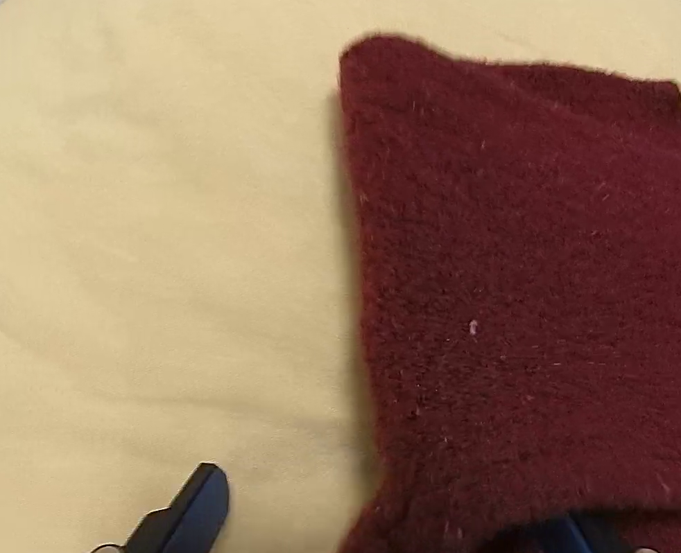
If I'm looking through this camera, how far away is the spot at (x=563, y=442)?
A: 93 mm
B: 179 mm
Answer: A
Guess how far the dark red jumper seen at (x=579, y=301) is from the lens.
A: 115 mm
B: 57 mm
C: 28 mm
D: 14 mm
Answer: A
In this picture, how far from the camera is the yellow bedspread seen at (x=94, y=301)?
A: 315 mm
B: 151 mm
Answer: B
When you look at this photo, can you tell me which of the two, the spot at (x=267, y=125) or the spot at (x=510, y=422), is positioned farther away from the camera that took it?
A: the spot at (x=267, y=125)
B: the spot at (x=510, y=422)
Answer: A
